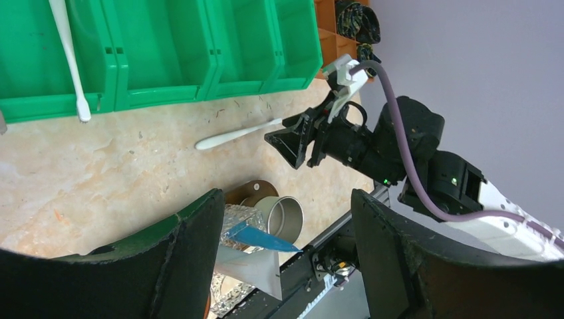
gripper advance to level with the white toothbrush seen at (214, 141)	23.8 centimeters.
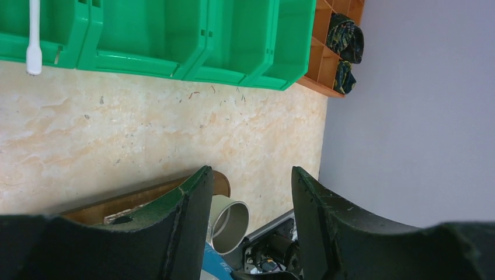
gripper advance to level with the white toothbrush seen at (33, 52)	10.7 centimeters.
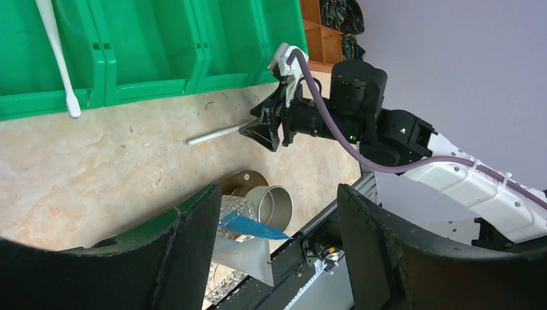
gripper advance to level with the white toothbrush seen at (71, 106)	13.9 centimeters.
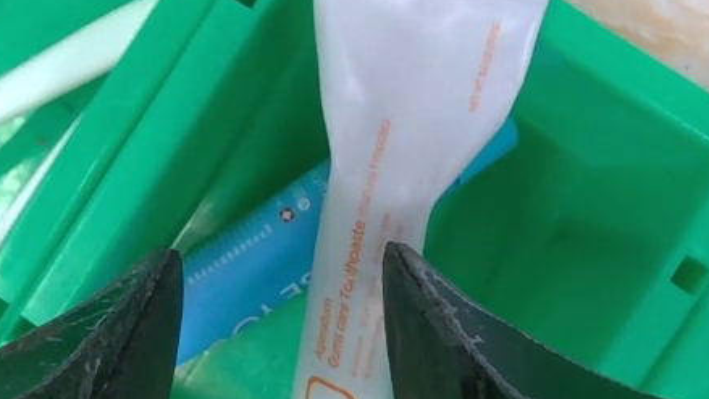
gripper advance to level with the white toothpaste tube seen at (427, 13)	3.6 centimeters.
